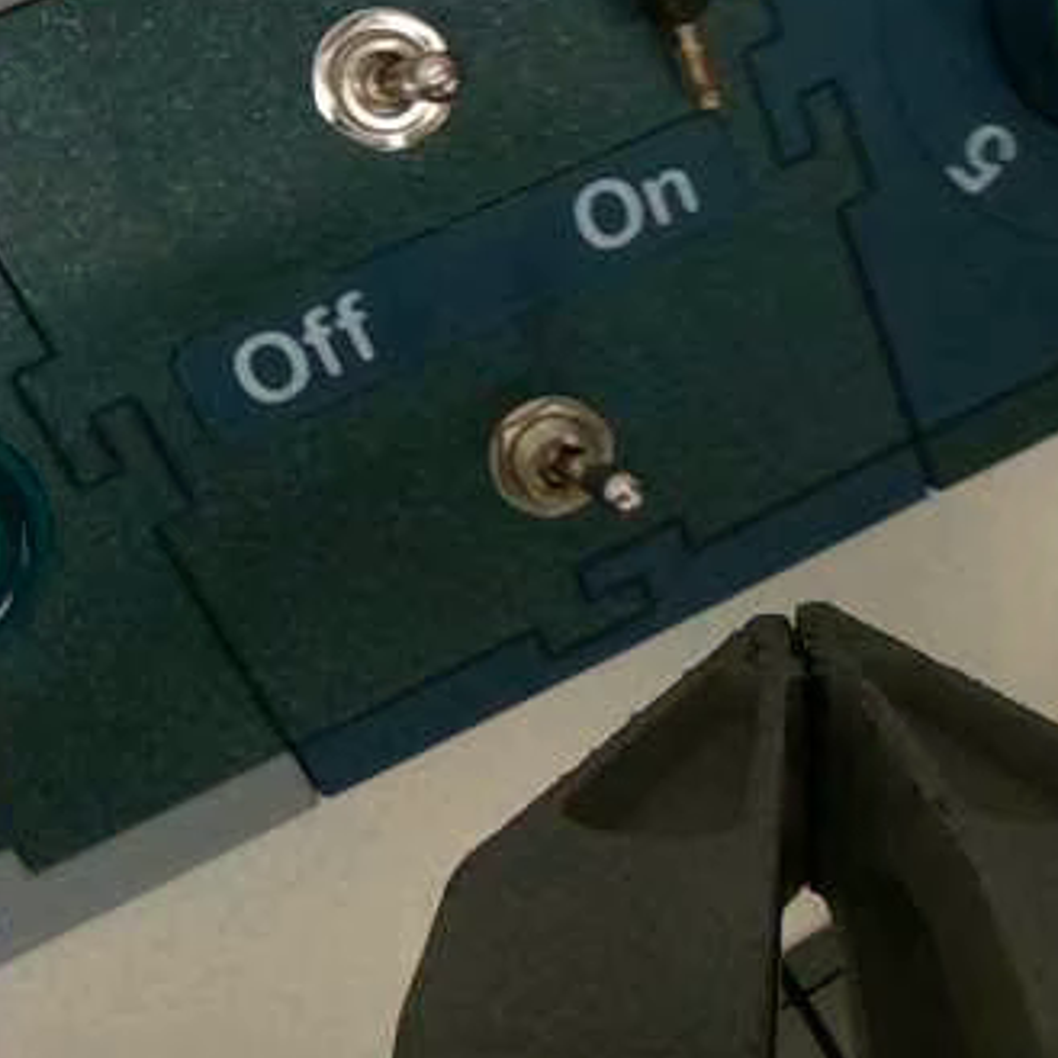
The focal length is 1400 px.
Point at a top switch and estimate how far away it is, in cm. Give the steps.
Pixel: (387, 78)
Edges: (313, 55), (454, 102)
Apparent size = √((454 - 313)² + (102 - 55)²) = 149 px
Actual size ≈ 1.7 cm
Depth = focal length · actual size / apparent size = 1400 · 1.7 / 149 = 16.0 cm
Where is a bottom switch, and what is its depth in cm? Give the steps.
Pixel: (564, 455)
Edges: (490, 458), (615, 458)
Apparent size = 615 - 490 = 125 px
Actual size ≈ 1.7 cm
Depth = focal length · actual size / apparent size = 1400 · 1.7 / 125 = 19.0 cm
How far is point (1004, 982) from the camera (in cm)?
7.4
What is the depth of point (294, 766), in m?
0.194
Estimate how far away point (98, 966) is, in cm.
28.9
